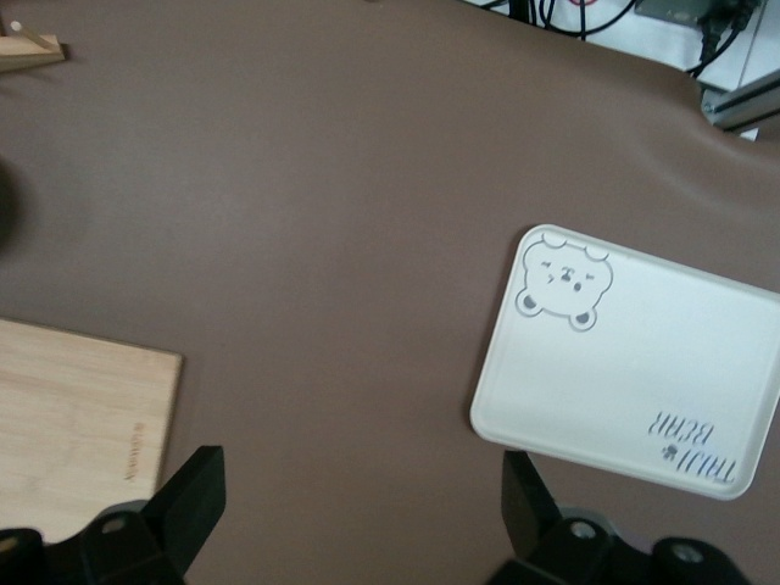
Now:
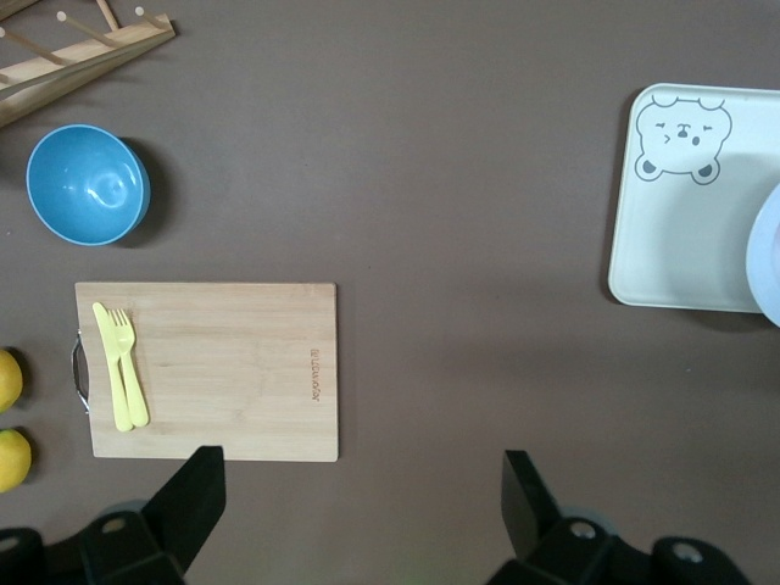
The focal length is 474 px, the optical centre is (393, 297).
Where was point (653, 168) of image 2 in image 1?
[533, 305]
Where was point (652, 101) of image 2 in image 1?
[541, 240]
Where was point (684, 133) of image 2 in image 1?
[567, 277]
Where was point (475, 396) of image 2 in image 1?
[311, 507]
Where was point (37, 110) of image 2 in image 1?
out of view
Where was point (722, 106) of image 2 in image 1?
[605, 259]
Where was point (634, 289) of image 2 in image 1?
[495, 422]
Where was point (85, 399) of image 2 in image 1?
out of view
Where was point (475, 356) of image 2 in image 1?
[319, 463]
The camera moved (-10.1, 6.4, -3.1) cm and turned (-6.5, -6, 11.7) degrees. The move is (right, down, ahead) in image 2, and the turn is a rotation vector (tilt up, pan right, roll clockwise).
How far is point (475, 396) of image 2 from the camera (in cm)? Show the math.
Match in image 1: (311, 507)
Lens distortion: small
Corrected for the turn = (311, 507) rotated by (6.5, 6, -11.7) degrees = (400, 451)
Parallax in x = 400 - 475 = -75 px
Pixels from centre = 400 - 393 = 7 px
Depth = (focal length * move right - pixels from centre * move ahead) / parallax = (474 * (-10.1) - 7 * (-3.1)) / (-75) = (-4787.4 - (-21.7)) / (-75) = -4765.7 / (-75) = 63.5 cm
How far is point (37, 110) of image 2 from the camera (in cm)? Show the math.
Match in image 1: out of view, so can't triangulate
Depth ~ 57.1 cm
